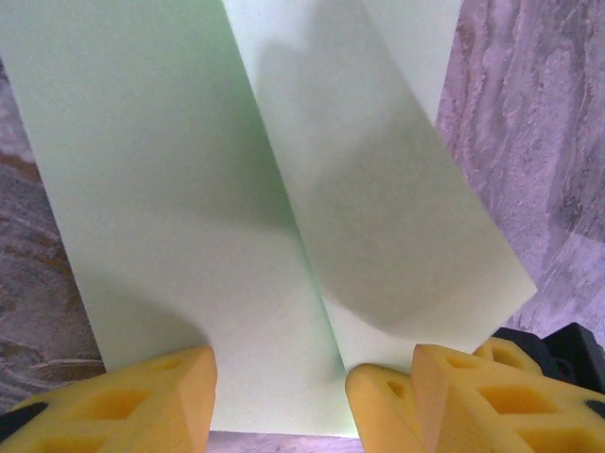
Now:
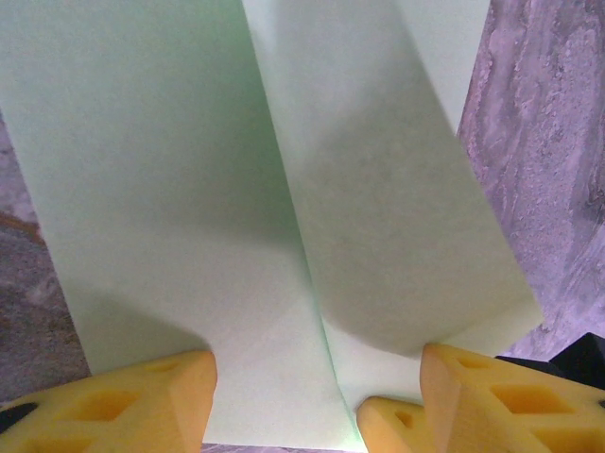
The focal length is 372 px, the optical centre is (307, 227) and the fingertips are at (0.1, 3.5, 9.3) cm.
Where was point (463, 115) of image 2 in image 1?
[460, 121]
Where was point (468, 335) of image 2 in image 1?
[461, 314]
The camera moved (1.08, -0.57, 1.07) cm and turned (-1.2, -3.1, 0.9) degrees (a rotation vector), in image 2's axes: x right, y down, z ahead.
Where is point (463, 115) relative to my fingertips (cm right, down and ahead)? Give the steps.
Same point in image 1: (460, 121)
Lens distortion: small
Corrected for the turn = (460, 121) rotated by (1.2, 3.1, -0.9) degrees = (483, 107)
Parallax in x = 483 − 463 = 20 px
Pixels from centre = 483 − 307 = 176 px
Depth = (focal length × move right − pixels from centre × move ahead) / parallax = (372 × 1.08 − 176 × 1.07) / 20 = (401.76 − 188.32) / 20 = 213.44 / 20 = 10.7 cm
Right of the camera = (x − centre x) × depth / focal length = (463 − 307) × 10.7 / 372 = 4.5 cm
Down from the camera = (y − centre y) × depth / focal length = (115 − 227) × 10.7 / 372 = -3.2 cm
From the fingertips = (right, down, depth) − fingertips = (4.5, -3.2, 10.7) − (0.1, 3.5, 9.3) = (4.4, -6.7, 1.4) cm
Is that point where the fingertips would close? no
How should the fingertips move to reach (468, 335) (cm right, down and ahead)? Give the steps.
Same point in image 1: (461, 314)
Lens distortion: small
Corrected for the turn = (461, 314) rotated by (1.2, 3.1, -0.9) degrees = (486, 305)
Parallax in y = 305 − 335 = -30 px
Pixels from centre = 305 − 227 = 78 px
Depth = (focal length × move down − pixels from centre × move ahead) / parallax = (372 × (-0.57) − 78 × 1.07) / (-30) = (-212.04 − 83.46) / (-30) = -295.5 / (-30) = 9.8 cm
Right of the camera = (x − centre x) × depth / focal length = (468 − 307) × 9.8 / 372 = 4.2 cm
Down from the camera = (y − centre y) × depth / focal length = (335 − 227) × 9.8 / 372 = 2.8 cm
From the fingertips = (right, down, depth) − fingertips = (4.2, 2.8, 9.8) − (0.1, 3.5, 9.3) = (4.1, -0.7, 0.5) cm
Is that point where the fingertips would close? maybe
